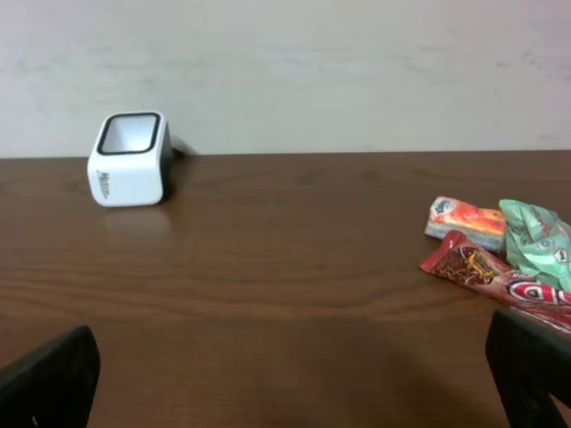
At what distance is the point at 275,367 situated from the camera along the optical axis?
11.14 inches

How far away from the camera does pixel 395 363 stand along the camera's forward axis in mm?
283

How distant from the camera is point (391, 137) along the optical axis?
60.5 centimetres

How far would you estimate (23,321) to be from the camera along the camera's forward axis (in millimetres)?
328

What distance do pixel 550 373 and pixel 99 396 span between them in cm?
28.1

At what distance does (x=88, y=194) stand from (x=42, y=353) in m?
0.50

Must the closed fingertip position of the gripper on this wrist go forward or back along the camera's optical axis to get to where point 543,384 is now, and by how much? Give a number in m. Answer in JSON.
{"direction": "back", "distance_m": 0.018}

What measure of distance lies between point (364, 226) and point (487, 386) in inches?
8.18

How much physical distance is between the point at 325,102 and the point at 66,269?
1.336 feet

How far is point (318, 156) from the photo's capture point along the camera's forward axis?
0.61m

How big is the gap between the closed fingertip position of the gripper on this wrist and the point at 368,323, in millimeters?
238

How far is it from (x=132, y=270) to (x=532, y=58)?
1.949 feet

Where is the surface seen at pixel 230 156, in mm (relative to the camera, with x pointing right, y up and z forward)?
(-89, 93, 620)

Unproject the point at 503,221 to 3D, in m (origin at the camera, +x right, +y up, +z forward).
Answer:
(0.219, -0.008, 0.386)

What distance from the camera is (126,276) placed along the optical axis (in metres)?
0.38

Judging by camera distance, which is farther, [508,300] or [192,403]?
[508,300]

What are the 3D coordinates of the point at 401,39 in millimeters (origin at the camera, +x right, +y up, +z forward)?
(160, 241, 531)

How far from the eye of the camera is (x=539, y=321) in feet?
1.00

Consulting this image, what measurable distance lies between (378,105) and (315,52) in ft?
0.40

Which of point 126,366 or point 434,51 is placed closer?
point 126,366

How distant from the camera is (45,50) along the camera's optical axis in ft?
1.77

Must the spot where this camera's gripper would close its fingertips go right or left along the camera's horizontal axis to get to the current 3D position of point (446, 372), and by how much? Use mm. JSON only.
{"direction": "right", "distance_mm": 116}

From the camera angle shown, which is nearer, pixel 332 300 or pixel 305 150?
pixel 332 300

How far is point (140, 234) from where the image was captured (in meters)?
0.43

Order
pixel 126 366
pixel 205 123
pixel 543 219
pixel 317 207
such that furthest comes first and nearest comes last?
pixel 205 123 → pixel 317 207 → pixel 543 219 → pixel 126 366

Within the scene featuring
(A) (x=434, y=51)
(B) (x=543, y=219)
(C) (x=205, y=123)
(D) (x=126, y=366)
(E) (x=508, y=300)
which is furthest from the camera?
(C) (x=205, y=123)

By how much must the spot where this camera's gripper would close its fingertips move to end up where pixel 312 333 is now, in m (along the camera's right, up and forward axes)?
(0.022, -0.061, 0.214)
